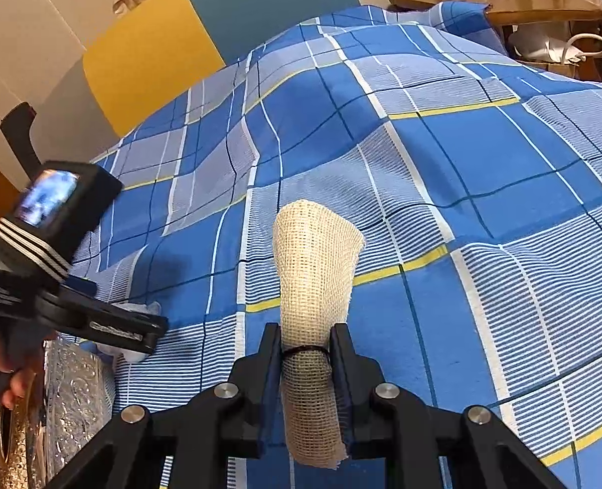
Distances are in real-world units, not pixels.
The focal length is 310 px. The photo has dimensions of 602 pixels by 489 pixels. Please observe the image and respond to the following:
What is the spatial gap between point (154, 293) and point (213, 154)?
252mm

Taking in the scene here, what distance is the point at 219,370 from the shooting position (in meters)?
0.223

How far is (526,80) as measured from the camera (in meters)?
0.274

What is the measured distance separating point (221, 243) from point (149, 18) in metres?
0.723

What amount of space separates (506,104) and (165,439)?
1.262 ft

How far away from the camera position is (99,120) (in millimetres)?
709

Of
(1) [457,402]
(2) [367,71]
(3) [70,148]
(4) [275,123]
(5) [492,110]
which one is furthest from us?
(3) [70,148]

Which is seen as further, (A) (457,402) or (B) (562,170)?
(B) (562,170)

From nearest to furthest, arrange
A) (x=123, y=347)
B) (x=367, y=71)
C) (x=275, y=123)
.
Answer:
1. (x=123, y=347)
2. (x=367, y=71)
3. (x=275, y=123)

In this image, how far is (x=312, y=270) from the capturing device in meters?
0.115

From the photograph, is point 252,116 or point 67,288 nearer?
point 67,288

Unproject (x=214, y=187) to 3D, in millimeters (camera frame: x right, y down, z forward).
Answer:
(-129, -86, 439)

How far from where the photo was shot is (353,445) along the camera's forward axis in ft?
0.202

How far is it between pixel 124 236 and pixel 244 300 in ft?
1.091

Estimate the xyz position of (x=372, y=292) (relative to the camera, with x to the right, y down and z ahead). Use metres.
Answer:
(0.051, 0.034, 0.214)

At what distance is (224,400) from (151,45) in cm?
86.4

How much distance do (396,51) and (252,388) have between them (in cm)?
45.3

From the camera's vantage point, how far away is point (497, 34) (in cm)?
42.7

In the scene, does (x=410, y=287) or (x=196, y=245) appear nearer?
(x=410, y=287)

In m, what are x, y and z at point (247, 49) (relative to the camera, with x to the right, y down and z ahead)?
(-0.134, -0.483, 0.640)

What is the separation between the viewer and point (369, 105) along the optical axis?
0.975 ft

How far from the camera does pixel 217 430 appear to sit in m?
0.060

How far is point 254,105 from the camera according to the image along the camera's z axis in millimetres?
415
